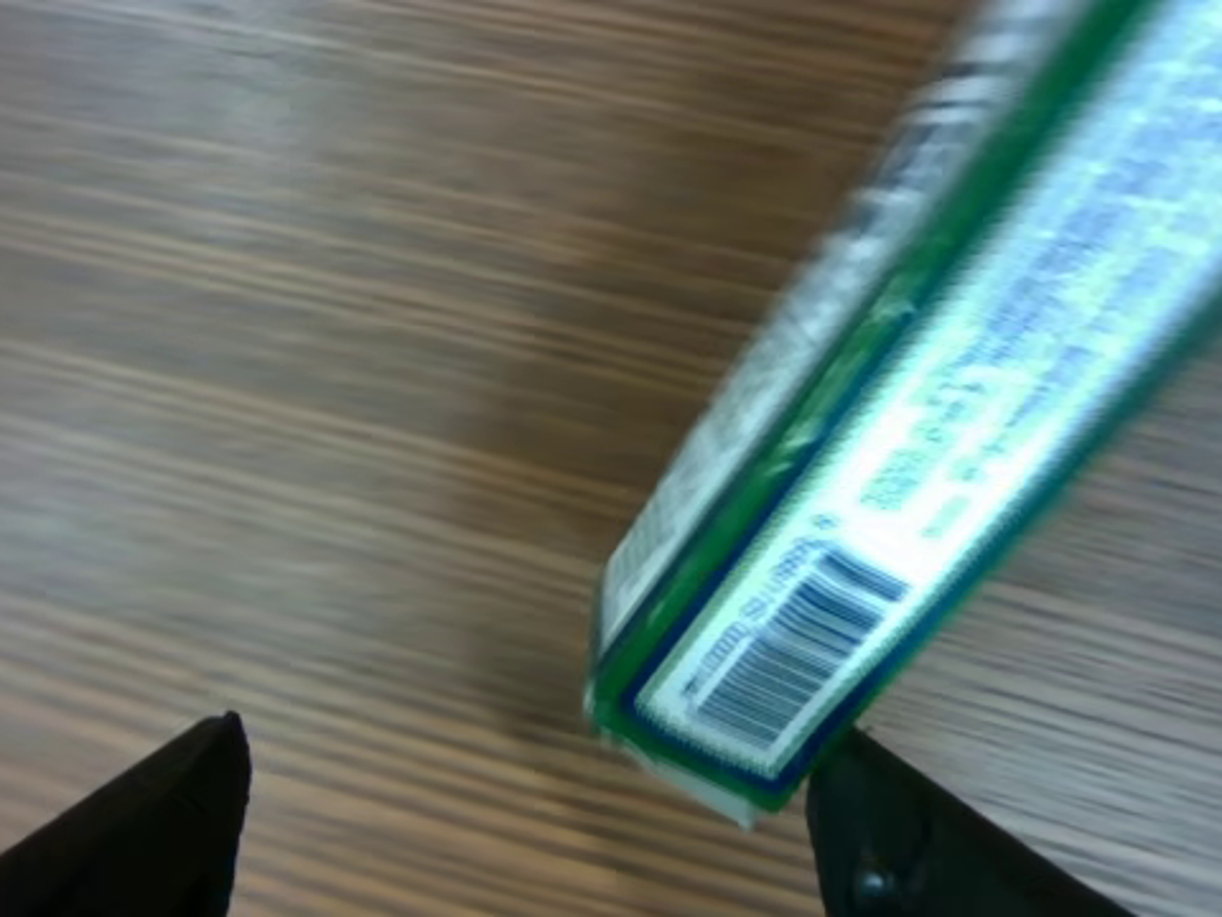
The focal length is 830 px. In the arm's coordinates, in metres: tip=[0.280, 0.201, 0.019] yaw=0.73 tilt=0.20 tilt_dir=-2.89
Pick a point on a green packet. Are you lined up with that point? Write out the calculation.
Green packet: pixel (1108, 169)
Where the gripper would land: (563, 621)
Gap right in the picture ~ 0.044 m
Gap up in the picture ~ 0.064 m
Picture right, in the arm's axes = (cos(yaw), sin(yaw)) = (cos(0.73), sin(0.73)) = (0.745, 0.667)
Picture up, in the arm's axes = (-sin(yaw), cos(yaw)) = (-0.667, 0.745)
Move = gap right * picture right + gap up * picture up = 0.044 * (0.745, 0.667) + 0.064 * (-0.667, 0.745) = (-0.010, 0.077) m
Goal = tip + move = (0.280, 0.201) + (-0.010, 0.077) = (0.270, 0.278) m
Length of the move = sqrt((-0.010)**2 + 0.077**2) = 0.078 m
Lined up (within 0.02 m)? 0.078 >= 0.02, so no
